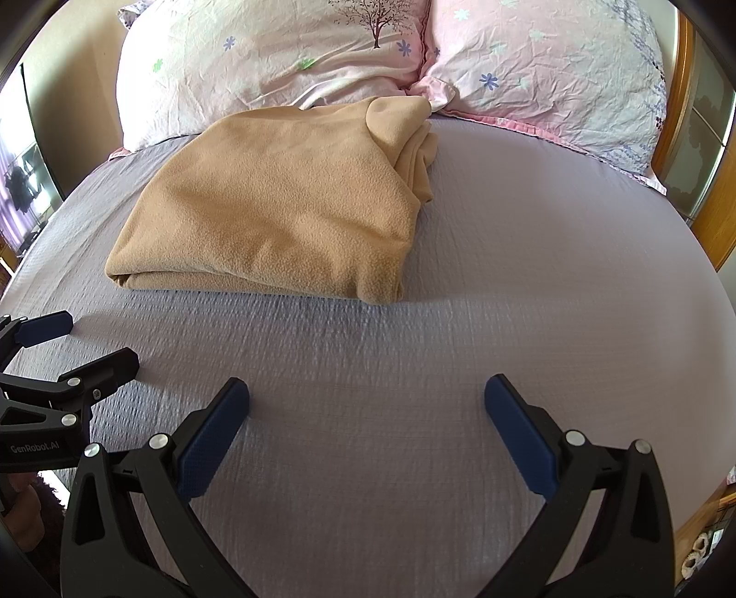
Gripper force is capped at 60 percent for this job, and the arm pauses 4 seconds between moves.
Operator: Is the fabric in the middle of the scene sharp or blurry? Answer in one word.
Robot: sharp
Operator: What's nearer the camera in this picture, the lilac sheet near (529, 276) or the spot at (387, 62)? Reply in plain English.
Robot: The lilac sheet near (529, 276) is nearer.
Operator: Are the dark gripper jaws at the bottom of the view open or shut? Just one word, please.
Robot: open
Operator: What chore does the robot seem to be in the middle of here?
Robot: folding a blanket
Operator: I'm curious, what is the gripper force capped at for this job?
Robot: The gripper force is capped at 60 percent.
